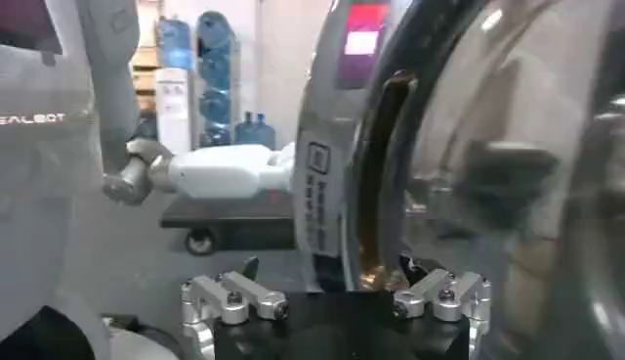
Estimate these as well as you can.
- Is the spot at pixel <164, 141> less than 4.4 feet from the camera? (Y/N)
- N
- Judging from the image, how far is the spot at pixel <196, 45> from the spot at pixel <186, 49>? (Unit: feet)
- 0.4 feet
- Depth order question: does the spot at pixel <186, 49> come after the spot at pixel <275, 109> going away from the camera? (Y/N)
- N
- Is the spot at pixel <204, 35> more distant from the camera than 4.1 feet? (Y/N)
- Y
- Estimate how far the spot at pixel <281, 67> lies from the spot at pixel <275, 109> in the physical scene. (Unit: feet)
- 1.4 feet
